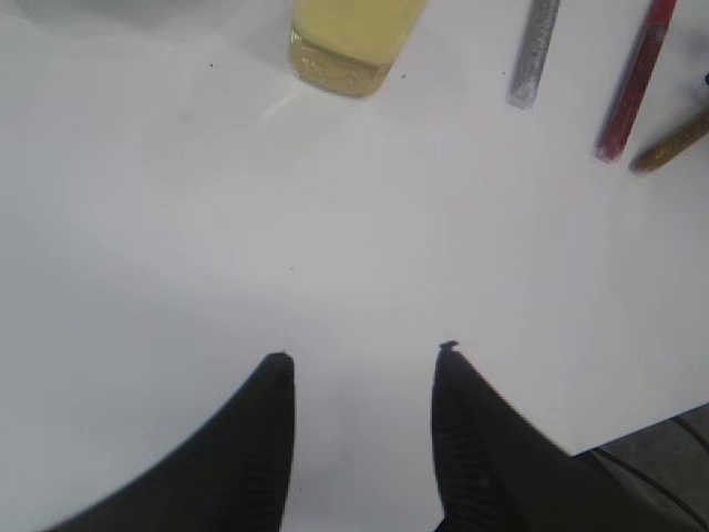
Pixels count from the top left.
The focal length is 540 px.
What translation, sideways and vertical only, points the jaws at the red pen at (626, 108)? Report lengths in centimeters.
Right by 17.1 cm and up by 3.0 cm
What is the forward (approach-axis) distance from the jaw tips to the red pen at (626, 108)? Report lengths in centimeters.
26.4 cm
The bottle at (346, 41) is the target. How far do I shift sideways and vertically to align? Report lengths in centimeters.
Left by 0.8 cm and up by 7.1 cm
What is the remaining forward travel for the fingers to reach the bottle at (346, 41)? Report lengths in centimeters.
19.3 cm
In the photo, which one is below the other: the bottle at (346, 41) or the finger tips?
The finger tips
